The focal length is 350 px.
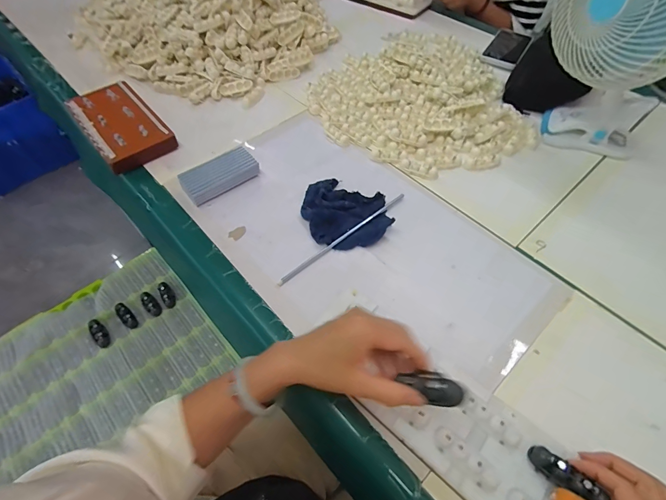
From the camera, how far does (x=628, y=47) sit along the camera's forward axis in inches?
19.11

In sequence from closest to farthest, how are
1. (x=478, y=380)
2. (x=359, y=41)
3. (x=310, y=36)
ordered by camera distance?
(x=478, y=380), (x=310, y=36), (x=359, y=41)

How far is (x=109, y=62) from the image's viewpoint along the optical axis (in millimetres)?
732

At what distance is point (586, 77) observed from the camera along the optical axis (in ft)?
1.801

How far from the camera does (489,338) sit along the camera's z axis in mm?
434

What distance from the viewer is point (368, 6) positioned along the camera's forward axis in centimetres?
93.8

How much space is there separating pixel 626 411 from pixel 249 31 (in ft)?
2.837

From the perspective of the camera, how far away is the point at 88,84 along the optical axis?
704 millimetres

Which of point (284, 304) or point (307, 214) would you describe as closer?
point (284, 304)

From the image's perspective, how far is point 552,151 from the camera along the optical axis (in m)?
0.646

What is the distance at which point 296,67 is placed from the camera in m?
0.728

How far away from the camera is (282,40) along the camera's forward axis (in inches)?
29.76

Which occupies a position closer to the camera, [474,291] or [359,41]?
[474,291]

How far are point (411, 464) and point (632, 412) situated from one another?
0.248 metres

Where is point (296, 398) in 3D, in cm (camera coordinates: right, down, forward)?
(-4.5, 17.6, 41.1)

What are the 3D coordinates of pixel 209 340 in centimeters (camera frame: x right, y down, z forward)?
(-24.2, 17.6, 65.7)

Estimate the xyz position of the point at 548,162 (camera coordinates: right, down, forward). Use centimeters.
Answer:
(36.6, -15.1, 62.4)

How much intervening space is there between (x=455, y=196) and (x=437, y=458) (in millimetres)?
379

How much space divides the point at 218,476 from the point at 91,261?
1.537m

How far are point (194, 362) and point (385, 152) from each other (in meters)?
0.520

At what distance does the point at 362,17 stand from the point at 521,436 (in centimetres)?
98.1

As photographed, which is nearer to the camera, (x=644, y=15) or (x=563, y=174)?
(x=644, y=15)

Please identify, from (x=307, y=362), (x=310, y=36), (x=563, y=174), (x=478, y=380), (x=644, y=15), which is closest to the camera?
(x=307, y=362)
